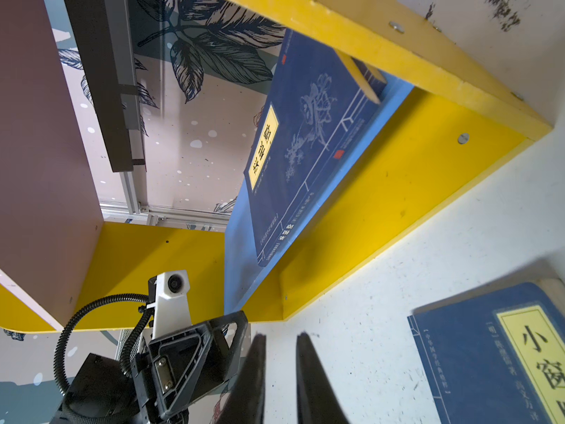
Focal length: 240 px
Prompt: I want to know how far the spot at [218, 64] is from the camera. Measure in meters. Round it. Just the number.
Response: 0.48

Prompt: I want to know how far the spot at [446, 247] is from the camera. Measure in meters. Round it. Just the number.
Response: 0.24

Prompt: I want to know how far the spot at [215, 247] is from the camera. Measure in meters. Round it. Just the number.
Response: 0.57

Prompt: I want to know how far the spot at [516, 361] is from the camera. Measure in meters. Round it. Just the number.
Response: 0.17

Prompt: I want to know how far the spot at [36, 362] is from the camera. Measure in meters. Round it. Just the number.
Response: 0.62

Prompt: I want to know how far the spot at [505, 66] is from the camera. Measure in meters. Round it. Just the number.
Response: 0.21

